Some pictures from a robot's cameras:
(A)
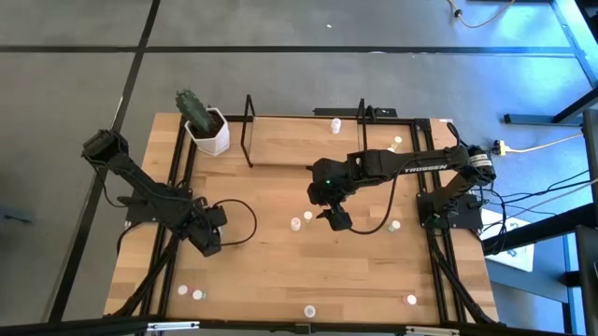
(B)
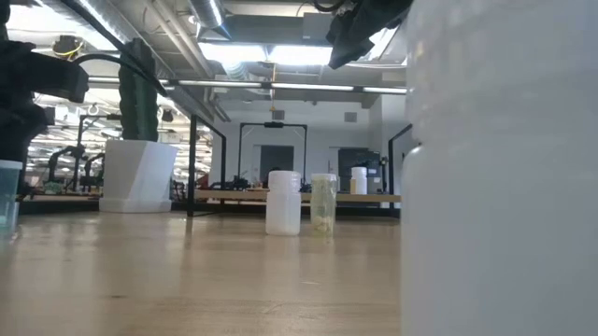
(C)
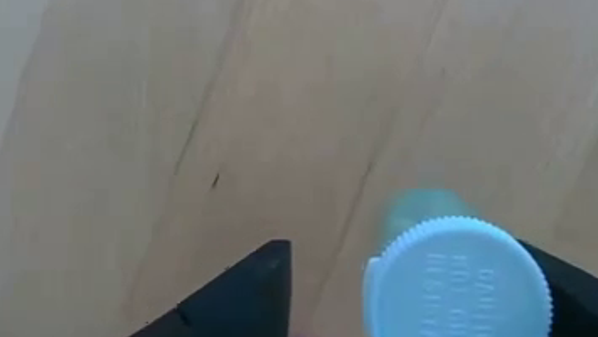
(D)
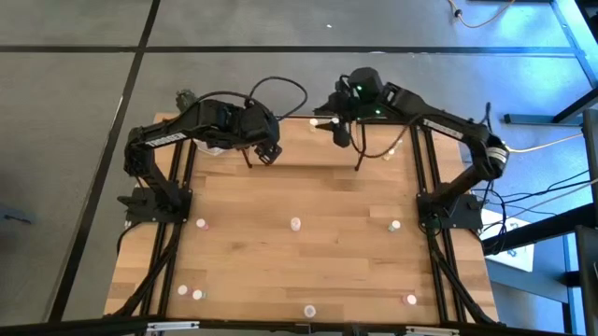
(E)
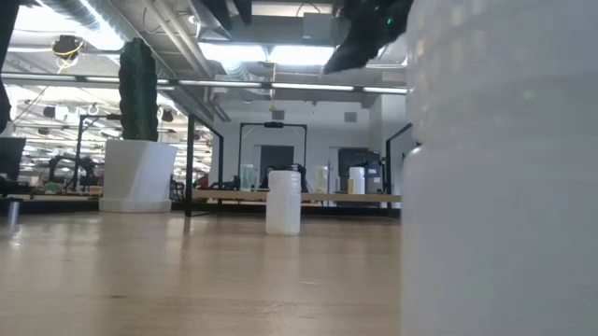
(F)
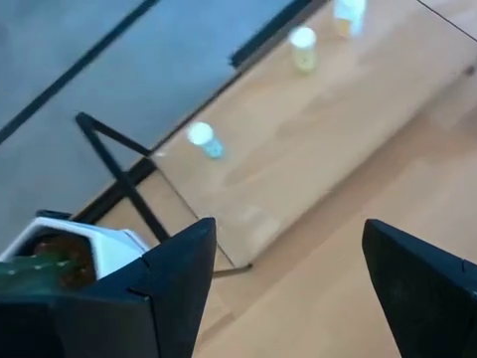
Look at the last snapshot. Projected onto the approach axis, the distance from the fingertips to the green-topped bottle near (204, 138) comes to 264 mm.
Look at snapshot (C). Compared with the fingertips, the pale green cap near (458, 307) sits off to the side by 6 mm right.
